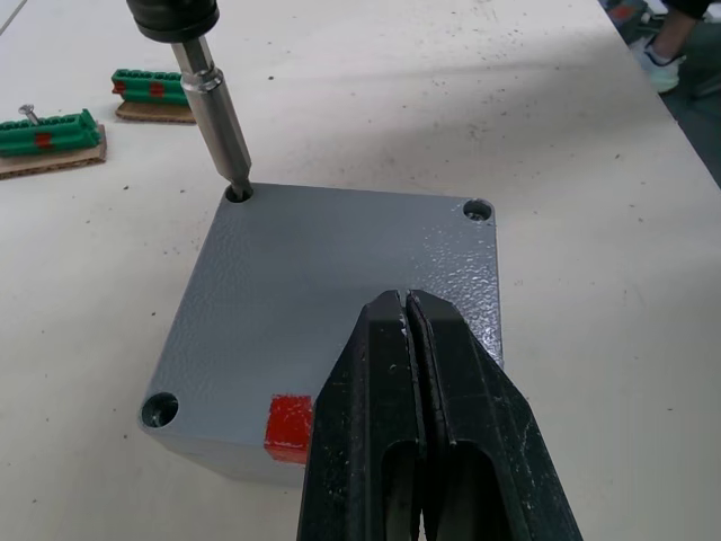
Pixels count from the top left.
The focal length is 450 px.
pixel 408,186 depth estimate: 20 centimeters
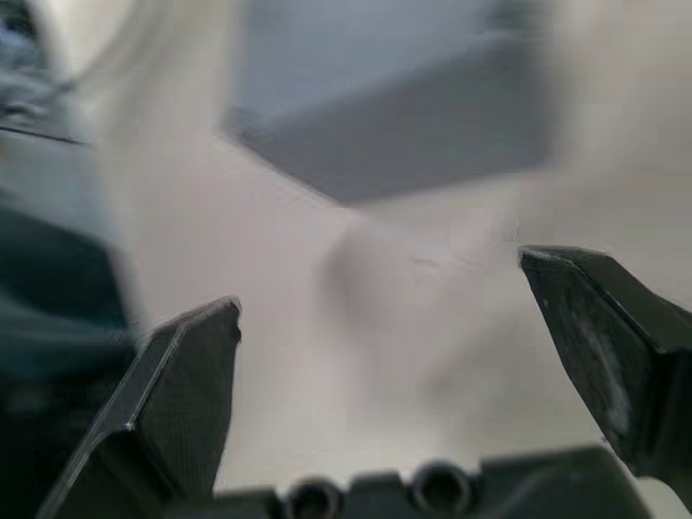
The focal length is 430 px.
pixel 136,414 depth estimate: 6 centimeters
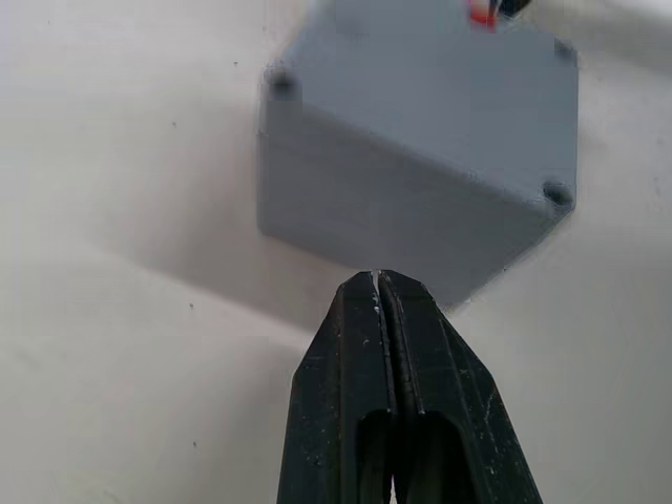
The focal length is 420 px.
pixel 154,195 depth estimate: 13 centimeters
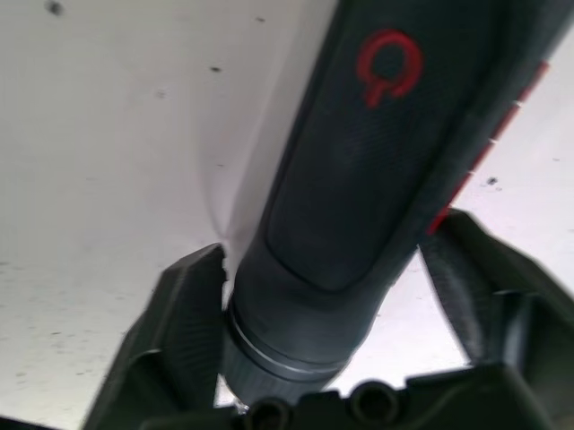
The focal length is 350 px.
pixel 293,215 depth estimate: 8 centimeters
